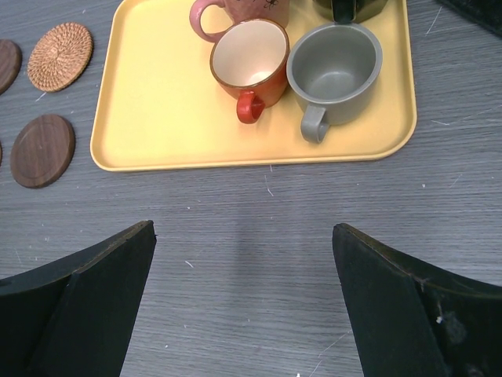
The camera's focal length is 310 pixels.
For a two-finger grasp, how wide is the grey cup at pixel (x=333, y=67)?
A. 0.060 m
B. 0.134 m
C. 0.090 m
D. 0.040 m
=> A.
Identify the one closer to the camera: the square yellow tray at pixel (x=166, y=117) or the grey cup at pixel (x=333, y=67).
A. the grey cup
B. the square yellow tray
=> A.
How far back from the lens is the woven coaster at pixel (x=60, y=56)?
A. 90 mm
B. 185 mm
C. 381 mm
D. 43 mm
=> C.
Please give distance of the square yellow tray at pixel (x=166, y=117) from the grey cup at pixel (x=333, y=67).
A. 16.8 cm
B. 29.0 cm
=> A.
